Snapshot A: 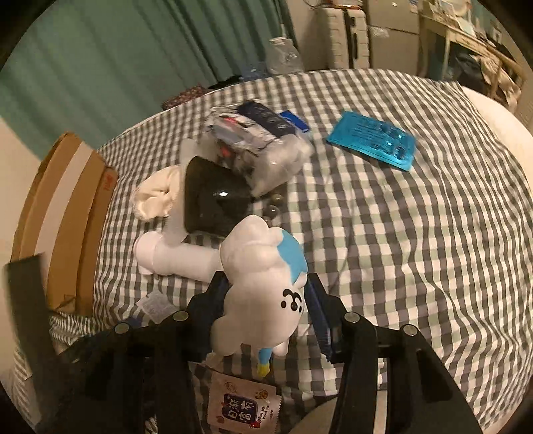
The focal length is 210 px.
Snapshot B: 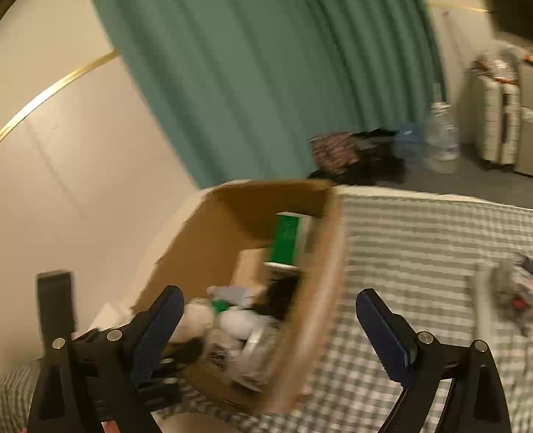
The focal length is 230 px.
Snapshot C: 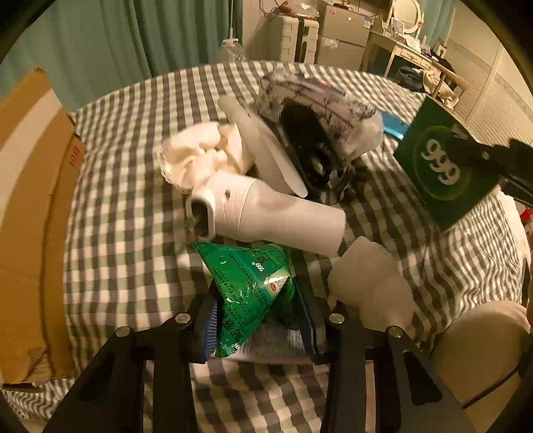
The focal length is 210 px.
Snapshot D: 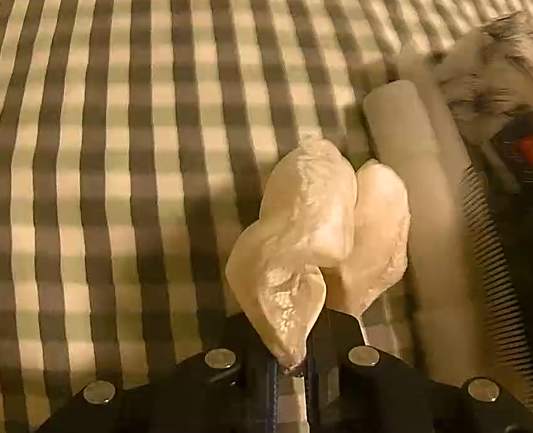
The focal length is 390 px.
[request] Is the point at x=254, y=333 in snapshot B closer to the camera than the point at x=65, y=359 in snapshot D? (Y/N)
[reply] N.
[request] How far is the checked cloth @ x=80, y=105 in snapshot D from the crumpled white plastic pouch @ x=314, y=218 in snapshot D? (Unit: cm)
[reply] 9.8
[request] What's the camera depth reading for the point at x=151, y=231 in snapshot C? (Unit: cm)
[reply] 14.0
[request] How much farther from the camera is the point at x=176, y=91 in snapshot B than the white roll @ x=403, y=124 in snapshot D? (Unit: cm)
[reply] 49.5
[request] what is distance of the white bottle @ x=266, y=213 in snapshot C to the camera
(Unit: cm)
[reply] 11.5
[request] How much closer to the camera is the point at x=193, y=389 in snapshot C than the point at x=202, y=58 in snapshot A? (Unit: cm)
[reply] 118.4
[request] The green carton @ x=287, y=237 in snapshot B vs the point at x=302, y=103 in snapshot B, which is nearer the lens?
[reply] green carton @ x=287, y=237 in snapshot B
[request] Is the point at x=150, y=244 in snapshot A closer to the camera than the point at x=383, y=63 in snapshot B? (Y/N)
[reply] Y.
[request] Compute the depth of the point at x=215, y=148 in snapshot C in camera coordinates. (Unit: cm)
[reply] 14.6
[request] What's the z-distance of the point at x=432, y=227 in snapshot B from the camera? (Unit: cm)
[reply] 28.4
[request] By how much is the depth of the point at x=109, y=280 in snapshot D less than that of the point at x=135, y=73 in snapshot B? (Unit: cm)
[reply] 41.3
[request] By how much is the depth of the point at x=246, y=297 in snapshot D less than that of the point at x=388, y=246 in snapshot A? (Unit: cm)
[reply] 4.4
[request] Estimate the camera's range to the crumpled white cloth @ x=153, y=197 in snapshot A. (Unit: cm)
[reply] 20.6
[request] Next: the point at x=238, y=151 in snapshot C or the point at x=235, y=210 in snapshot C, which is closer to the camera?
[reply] point at x=235, y=210 in snapshot C
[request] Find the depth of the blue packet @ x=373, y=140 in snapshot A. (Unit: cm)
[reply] 18.0
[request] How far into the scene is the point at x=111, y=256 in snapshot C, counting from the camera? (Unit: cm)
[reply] 12.9
